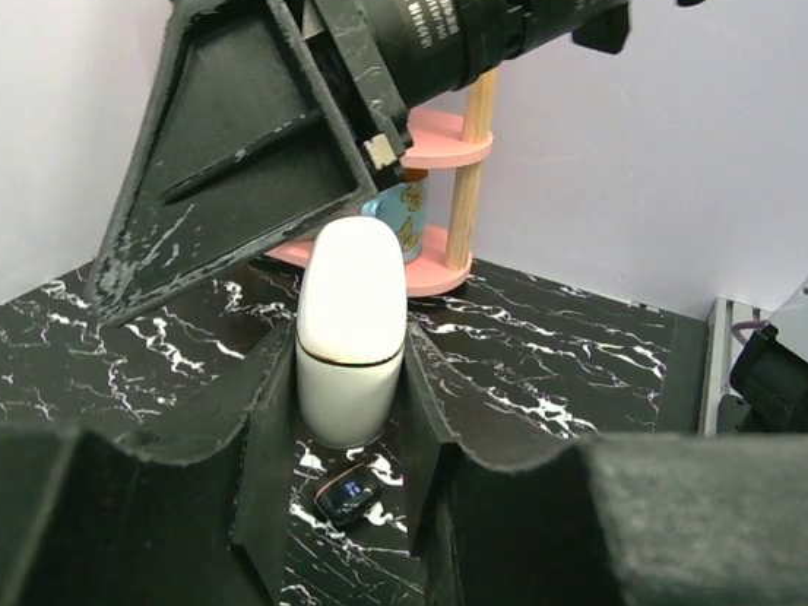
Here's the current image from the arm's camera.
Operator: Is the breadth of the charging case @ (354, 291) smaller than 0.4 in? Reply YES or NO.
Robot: NO.
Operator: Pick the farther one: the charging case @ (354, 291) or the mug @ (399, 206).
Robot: mug
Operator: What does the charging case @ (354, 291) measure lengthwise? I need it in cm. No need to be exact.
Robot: 5
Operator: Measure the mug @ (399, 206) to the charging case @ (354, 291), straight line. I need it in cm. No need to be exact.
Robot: 57
